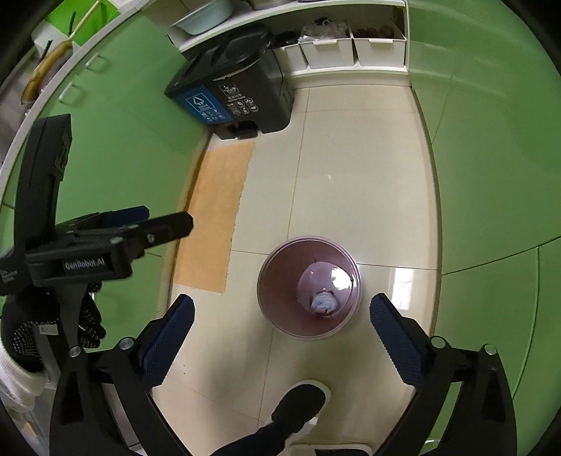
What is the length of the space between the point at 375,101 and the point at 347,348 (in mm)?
897

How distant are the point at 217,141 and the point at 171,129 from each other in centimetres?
25.3

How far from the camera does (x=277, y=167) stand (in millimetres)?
755

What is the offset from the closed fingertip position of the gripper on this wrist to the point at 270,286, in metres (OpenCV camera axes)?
(-0.028, 0.078, 0.364)

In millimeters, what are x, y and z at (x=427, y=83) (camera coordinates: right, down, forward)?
(449, -473, 417)

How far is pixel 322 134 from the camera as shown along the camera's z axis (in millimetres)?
725

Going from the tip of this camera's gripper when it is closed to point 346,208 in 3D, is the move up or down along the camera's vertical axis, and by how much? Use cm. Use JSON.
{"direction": "up", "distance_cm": 12.5}

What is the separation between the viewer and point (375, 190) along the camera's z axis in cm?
60.9

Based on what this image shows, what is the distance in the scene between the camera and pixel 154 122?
61.9 centimetres

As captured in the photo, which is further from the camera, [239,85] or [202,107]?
[202,107]

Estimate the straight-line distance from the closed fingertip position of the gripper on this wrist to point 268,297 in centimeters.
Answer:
36.1

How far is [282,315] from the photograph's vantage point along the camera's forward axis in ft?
1.582

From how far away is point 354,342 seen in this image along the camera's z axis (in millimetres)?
528

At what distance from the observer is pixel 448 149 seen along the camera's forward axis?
377 millimetres

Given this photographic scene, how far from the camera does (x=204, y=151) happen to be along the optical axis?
92.3 cm

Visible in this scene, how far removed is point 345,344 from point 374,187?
47.7cm

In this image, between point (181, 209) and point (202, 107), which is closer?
point (202, 107)

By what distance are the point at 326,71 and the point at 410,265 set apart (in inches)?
32.32

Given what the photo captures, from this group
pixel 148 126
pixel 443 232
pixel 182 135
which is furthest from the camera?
pixel 182 135

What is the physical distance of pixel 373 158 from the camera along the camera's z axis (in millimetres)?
633

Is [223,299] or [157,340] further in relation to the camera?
[223,299]

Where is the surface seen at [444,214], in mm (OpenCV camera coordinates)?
(428, -61, 446)

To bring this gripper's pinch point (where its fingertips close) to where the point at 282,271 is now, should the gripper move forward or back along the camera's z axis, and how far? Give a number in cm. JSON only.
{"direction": "forward", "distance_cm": 39.8}

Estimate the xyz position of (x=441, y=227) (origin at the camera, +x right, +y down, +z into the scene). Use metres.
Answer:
(0.474, -0.031, 0.508)

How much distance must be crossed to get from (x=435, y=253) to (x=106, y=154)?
103.5 centimetres

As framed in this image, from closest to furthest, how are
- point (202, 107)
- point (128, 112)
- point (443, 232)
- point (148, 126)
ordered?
point (443, 232)
point (128, 112)
point (148, 126)
point (202, 107)

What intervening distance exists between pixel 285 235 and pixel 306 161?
0.275m
